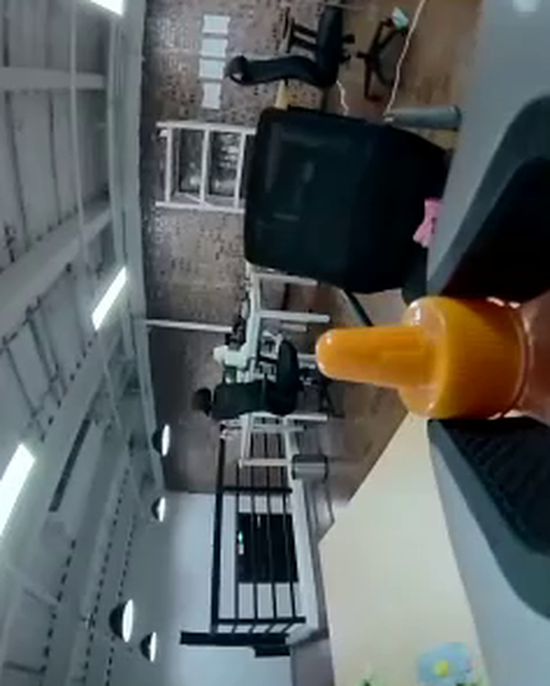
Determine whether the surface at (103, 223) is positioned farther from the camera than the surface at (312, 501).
Yes
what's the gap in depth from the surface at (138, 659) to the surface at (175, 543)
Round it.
About 1.5 metres further away.
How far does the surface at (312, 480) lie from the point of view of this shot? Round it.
That's 3.4 metres.
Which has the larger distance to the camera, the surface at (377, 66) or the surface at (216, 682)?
The surface at (216, 682), by depth.
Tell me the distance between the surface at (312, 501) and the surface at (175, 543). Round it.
roughly 3.6 metres
